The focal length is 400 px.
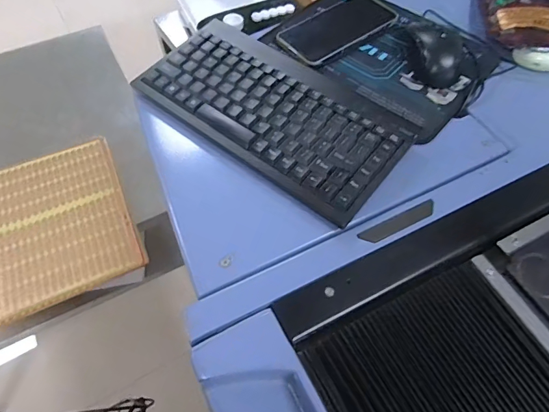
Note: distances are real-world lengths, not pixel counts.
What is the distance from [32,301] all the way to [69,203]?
178 mm

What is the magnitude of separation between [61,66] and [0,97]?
0.471ft

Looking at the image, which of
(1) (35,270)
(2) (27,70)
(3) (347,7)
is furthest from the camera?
(2) (27,70)

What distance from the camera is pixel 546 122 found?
46.4cm

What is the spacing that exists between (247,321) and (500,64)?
461 mm

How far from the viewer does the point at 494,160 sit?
429 millimetres

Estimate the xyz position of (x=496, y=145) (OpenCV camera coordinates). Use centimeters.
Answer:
(23.8, -6.5, 44.0)

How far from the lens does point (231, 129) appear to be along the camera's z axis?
0.421 metres

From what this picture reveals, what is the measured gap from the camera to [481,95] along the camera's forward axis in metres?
0.479

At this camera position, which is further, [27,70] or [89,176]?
[27,70]

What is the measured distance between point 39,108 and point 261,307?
2.506ft

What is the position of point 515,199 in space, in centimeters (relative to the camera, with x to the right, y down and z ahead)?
(23.7, -0.7, 40.4)

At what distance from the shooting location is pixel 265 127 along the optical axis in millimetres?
423

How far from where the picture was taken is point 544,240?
38.1 centimetres

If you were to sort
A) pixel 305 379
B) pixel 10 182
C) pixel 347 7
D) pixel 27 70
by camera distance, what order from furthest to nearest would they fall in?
pixel 27 70, pixel 10 182, pixel 347 7, pixel 305 379

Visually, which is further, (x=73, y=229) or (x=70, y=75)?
(x=70, y=75)

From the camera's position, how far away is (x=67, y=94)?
0.871 metres

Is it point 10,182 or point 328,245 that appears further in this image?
point 10,182

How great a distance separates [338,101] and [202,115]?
14.9cm

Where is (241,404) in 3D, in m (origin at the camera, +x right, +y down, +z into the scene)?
(-0.028, 0.165, 0.334)

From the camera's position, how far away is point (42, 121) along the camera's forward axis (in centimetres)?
83.6

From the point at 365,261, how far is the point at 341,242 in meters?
0.027

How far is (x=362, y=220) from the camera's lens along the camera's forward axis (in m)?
0.385
